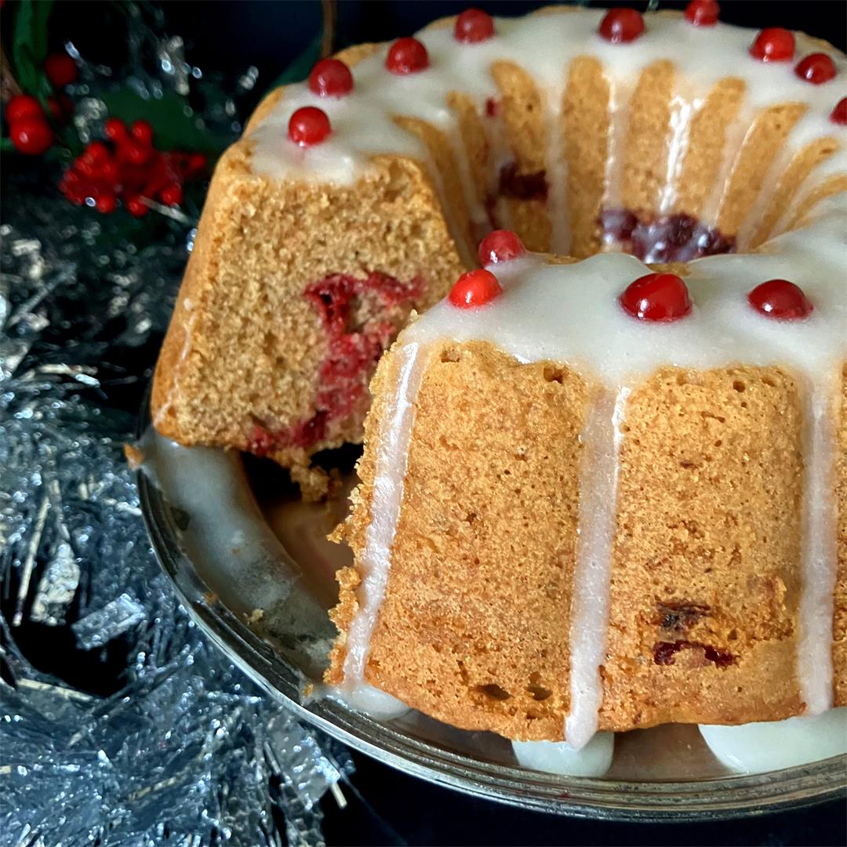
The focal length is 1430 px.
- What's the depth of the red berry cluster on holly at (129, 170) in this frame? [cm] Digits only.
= 47.9
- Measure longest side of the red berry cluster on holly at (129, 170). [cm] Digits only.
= 4.8
